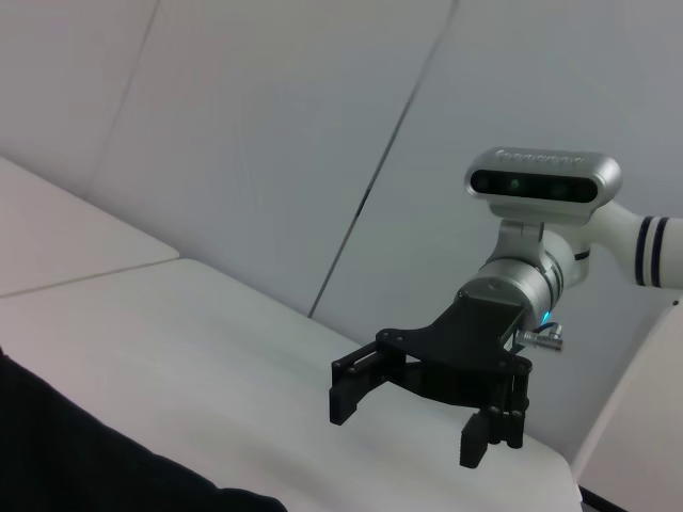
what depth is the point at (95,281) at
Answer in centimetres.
72.1 centimetres
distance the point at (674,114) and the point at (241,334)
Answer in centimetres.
58.9 centimetres
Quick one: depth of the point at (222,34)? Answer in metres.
0.921 metres
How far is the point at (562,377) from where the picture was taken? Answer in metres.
0.870 metres
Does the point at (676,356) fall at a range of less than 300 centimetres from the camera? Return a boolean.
true
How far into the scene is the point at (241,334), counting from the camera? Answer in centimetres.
76.0 centimetres
